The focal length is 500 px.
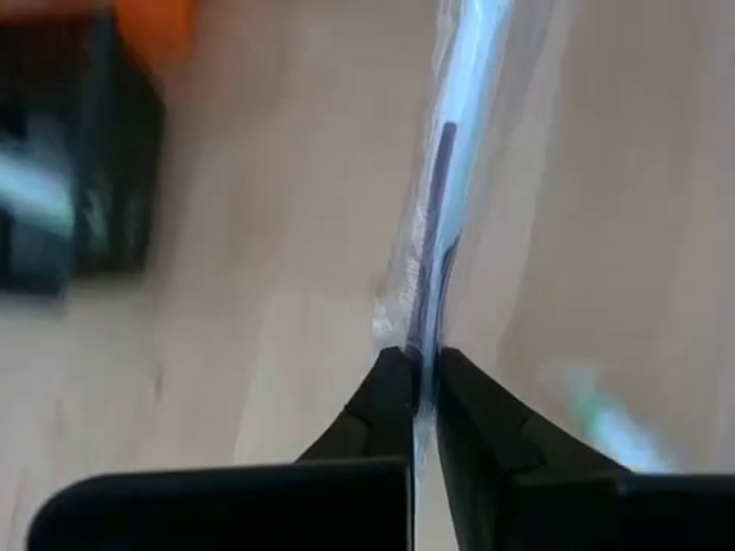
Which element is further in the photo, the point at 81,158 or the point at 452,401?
the point at 81,158

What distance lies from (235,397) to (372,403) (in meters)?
0.127

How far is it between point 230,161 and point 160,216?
1.51 inches

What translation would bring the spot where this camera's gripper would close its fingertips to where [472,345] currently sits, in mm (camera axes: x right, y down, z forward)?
(24, 4, 64)

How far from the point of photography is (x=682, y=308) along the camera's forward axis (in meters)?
0.158

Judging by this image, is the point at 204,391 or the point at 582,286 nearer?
the point at 582,286

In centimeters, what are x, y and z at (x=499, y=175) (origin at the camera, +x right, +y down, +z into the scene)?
(4.8, -3.6, 17.7)

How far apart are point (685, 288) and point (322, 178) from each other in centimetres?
13.3

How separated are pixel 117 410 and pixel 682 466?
20.8cm

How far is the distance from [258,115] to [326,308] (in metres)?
0.085

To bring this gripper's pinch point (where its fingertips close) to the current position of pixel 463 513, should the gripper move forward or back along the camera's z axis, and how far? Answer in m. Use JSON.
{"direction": "back", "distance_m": 0.030}

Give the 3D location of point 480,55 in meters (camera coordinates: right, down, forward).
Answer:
(0.042, -0.082, 0.184)

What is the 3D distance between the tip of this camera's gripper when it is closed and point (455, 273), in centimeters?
7.4

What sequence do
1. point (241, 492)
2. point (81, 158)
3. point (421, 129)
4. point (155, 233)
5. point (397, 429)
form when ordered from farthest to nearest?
1. point (155, 233)
2. point (421, 129)
3. point (81, 158)
4. point (397, 429)
5. point (241, 492)

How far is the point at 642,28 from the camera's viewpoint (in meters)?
0.171

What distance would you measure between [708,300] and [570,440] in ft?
0.405

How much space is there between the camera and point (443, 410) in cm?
8.8

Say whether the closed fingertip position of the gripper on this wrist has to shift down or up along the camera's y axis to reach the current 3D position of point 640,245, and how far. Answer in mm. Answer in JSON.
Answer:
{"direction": "up", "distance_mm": 30}

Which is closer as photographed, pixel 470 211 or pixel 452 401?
pixel 452 401

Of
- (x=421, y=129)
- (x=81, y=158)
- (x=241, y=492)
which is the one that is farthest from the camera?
(x=421, y=129)

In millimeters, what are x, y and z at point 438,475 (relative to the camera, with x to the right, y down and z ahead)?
(25, 69, 170)

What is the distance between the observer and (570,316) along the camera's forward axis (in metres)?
0.166

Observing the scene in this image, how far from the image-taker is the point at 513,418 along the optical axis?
0.238 ft

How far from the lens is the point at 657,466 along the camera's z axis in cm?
15.3

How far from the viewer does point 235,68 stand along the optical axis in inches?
8.22

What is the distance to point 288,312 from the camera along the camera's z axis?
19.0 cm

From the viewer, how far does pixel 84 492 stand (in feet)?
0.119
